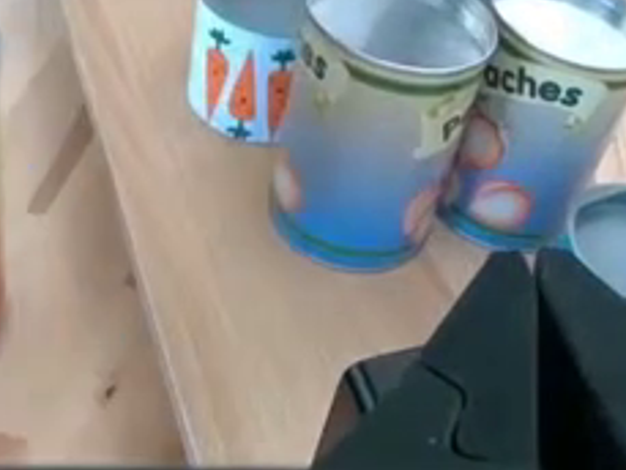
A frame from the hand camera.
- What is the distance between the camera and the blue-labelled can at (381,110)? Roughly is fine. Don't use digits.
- twenty-nine centimetres
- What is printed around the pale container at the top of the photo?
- Orange carrots with green tops
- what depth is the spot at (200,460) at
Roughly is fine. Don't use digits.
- twenty-nine centimetres
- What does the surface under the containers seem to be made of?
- It seems to be made of light-coloured wood.
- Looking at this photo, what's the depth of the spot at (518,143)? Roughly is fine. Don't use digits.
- thirty-three centimetres
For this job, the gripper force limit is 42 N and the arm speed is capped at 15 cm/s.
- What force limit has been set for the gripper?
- The gripper force limit is 42 N.
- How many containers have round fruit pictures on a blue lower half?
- Two
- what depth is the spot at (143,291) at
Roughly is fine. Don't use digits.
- thirty-three centimetres
